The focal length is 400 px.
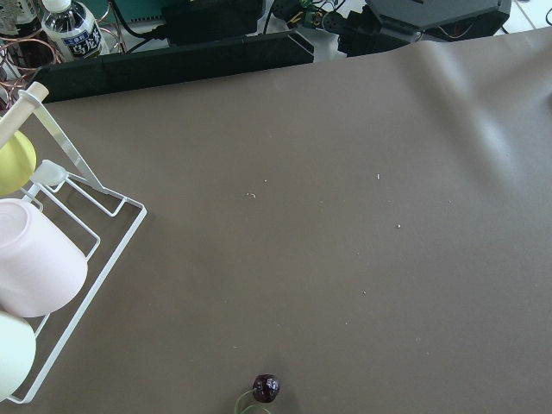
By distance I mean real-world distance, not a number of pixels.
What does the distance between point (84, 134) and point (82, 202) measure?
0.315 ft

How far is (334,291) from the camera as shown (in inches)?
17.81

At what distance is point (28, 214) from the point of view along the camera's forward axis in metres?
0.30

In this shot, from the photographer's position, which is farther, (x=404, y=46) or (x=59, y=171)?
(x=404, y=46)

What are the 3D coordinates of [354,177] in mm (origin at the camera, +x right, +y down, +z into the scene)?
(100, -41, 516)

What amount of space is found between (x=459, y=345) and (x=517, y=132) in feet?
1.05

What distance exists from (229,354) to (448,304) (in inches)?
9.87

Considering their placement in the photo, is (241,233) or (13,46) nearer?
(241,233)

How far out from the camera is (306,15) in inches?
28.97

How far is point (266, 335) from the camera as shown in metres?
0.43

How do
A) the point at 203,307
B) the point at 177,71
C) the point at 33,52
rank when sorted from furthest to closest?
the point at 33,52
the point at 177,71
the point at 203,307

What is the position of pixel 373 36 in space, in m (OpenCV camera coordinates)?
(0.152, -0.272, 0.632)

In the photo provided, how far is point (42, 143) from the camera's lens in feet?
1.65

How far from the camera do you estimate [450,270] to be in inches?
18.66

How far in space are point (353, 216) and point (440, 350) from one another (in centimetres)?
17.6

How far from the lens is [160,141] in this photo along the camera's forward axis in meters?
0.52

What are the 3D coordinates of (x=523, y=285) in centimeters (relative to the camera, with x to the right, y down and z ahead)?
(29.2, 9.1, 47.3)

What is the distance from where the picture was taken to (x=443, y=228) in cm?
49.6

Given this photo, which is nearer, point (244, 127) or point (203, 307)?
point (203, 307)

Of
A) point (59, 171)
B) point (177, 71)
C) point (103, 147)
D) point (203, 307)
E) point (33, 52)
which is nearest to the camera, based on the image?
point (59, 171)

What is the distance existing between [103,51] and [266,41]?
0.724ft

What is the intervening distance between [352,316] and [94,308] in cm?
27.7

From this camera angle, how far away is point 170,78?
0.55m
